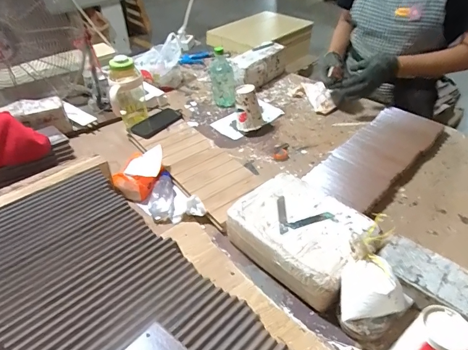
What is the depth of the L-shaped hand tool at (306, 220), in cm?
71.7
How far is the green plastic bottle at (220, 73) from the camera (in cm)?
119.8
